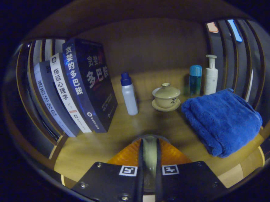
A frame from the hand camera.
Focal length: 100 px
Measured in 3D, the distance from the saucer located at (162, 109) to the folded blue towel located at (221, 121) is 0.165 m.
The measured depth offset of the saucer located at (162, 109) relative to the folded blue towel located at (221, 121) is 0.145 m.
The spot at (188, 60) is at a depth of 0.292 m.
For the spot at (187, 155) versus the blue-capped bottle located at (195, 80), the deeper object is the blue-capped bottle located at (195, 80).
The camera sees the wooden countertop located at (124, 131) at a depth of 0.240 m.
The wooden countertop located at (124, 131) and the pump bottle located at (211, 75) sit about 0.325 m from each other.
